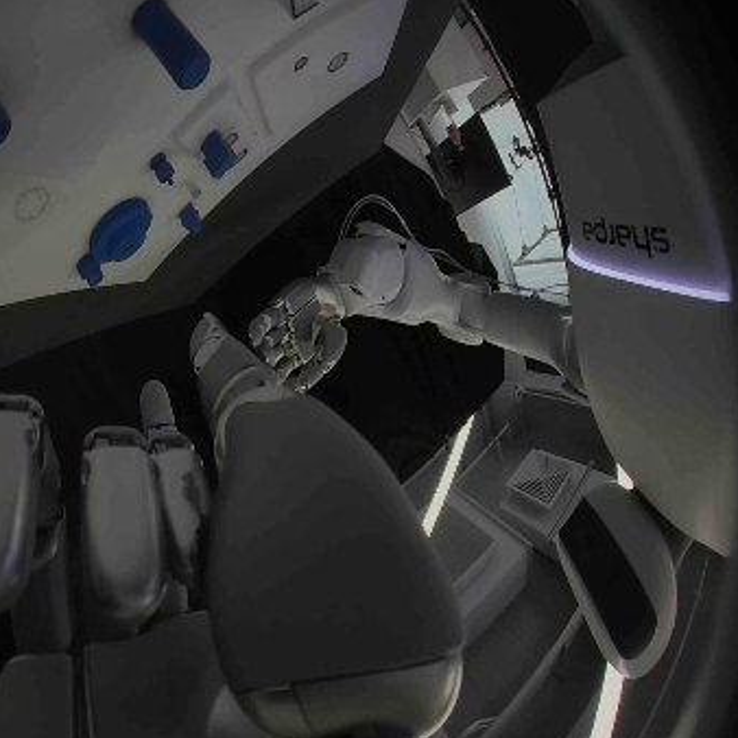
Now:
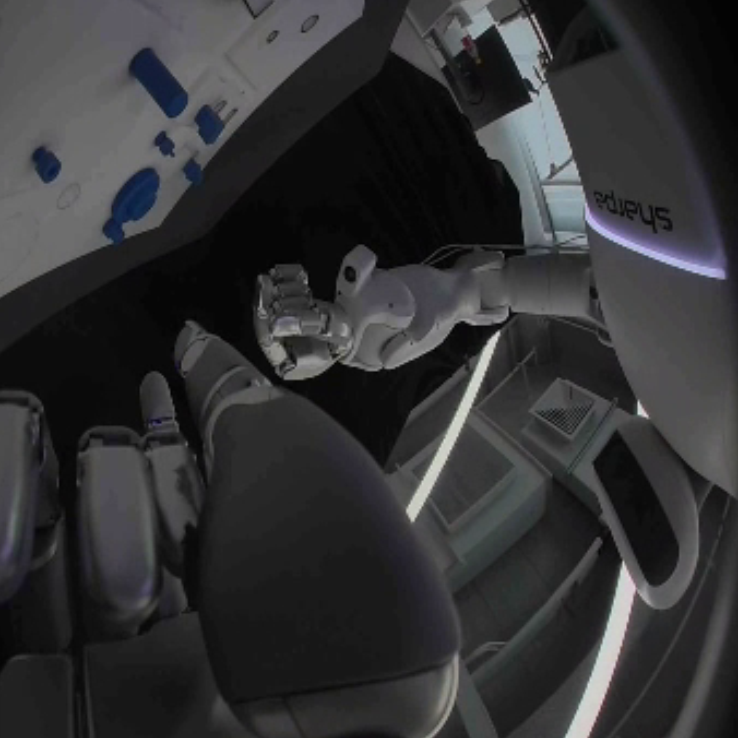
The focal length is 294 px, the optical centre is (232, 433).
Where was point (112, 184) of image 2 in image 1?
[92, 208]
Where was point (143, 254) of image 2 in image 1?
[122, 311]
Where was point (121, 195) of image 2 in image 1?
[102, 224]
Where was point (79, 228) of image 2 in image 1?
[46, 258]
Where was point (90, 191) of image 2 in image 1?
[63, 206]
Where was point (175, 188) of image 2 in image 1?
[168, 237]
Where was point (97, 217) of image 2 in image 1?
[70, 248]
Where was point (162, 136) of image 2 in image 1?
[160, 159]
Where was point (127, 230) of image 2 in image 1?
[107, 273]
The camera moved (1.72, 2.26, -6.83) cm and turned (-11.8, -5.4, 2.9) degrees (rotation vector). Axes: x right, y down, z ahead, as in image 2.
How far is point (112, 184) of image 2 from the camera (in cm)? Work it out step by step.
Match in image 1: (92, 208)
Lens distortion: too large to triangulate
Depth ≈ 22.8 cm
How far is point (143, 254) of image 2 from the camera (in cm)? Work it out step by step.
Match in image 1: (122, 311)
Lens distortion: too large to triangulate
Depth ≈ 49.2 cm
